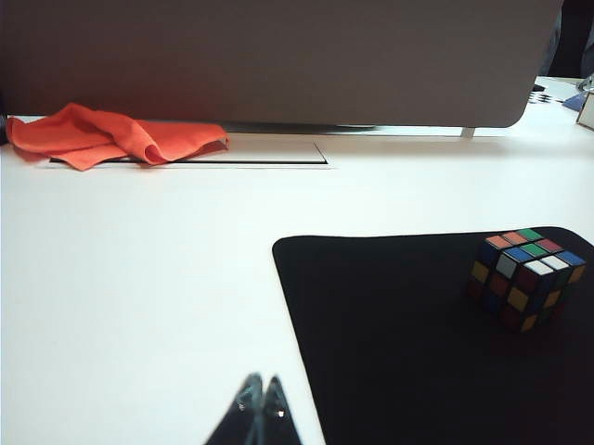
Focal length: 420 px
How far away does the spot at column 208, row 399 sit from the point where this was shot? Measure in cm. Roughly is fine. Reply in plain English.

27 centimetres from the camera.

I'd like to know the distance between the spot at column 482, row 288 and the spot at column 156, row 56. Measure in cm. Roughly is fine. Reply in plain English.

Somewhere around 54 centimetres.

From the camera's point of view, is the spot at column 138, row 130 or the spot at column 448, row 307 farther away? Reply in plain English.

The spot at column 138, row 130 is further away.

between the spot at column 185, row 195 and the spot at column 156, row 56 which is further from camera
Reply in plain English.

That would be the spot at column 156, row 56.

